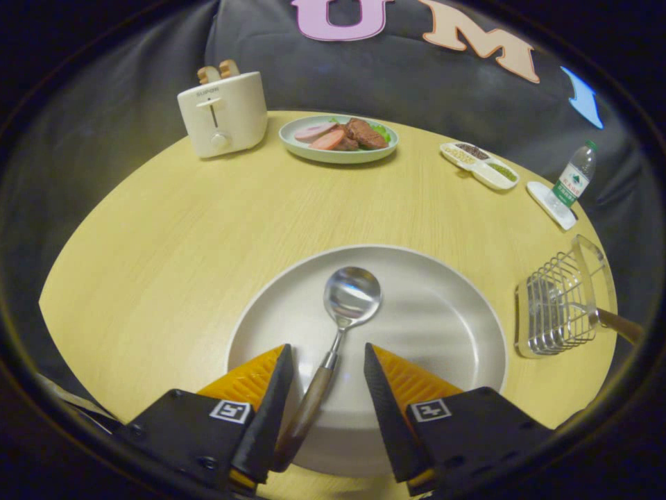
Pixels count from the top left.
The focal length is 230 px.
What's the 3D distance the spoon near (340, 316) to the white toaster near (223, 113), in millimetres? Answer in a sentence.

A straight line from the spoon near (340, 316) to the white toaster near (223, 113) would be 373 mm long.

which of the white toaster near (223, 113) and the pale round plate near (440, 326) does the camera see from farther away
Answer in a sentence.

Depth comparison of the white toaster near (223, 113) and the pale round plate near (440, 326): the farther is the white toaster.

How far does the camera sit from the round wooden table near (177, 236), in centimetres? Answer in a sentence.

Along the camera's viewing axis, the round wooden table near (177, 236) is 22.8 cm out.

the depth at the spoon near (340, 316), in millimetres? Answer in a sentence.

The spoon near (340, 316) lies at roughly 163 mm from the camera.

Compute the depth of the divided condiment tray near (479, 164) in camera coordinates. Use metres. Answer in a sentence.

The z-distance from the camera to the divided condiment tray near (479, 164) is 0.344 m.

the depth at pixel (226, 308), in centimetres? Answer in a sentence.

From where the picture was taken, pixel (226, 308) is about 17.7 cm away.

